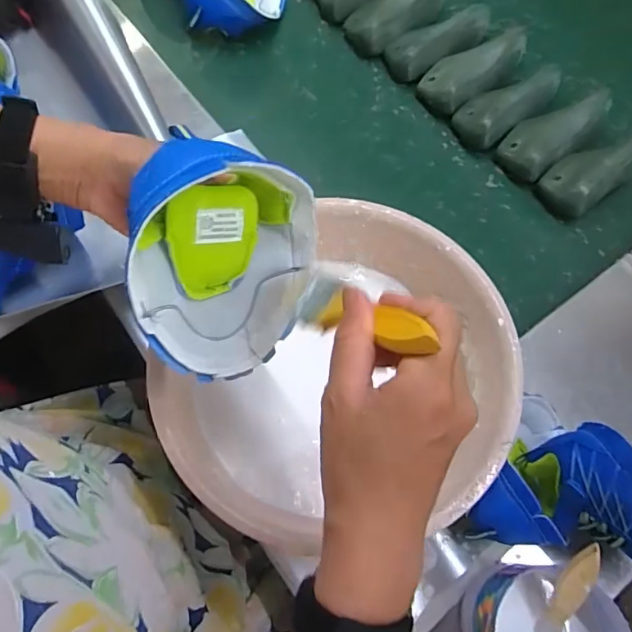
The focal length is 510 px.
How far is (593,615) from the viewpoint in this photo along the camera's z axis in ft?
1.370

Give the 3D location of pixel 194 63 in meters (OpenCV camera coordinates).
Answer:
(-0.179, -0.369, 0.759)

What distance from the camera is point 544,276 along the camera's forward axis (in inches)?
25.60

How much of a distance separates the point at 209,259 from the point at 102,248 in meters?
0.304

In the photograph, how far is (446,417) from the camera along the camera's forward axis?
0.763 ft

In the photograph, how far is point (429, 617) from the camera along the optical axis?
0.455 meters

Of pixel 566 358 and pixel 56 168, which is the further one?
pixel 566 358

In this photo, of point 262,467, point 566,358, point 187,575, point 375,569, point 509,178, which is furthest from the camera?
point 509,178

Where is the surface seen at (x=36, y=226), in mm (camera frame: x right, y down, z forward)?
(-204, -65, 369)

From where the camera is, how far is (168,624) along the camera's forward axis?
298mm

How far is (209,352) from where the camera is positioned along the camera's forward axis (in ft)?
1.253

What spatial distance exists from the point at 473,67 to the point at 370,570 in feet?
2.365

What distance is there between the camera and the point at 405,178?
0.703m

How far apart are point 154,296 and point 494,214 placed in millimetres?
511

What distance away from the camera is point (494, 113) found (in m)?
0.709

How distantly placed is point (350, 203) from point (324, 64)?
39.1 centimetres

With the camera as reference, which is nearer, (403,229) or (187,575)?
(187,575)

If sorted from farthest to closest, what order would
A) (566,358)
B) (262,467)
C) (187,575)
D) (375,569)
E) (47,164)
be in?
(566,358)
(262,467)
(187,575)
(47,164)
(375,569)

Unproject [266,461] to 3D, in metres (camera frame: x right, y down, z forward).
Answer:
(-0.046, 0.136, 0.465)

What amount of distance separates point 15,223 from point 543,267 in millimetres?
587

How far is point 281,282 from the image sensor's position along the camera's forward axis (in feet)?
1.293

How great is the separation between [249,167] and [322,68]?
1.763 ft
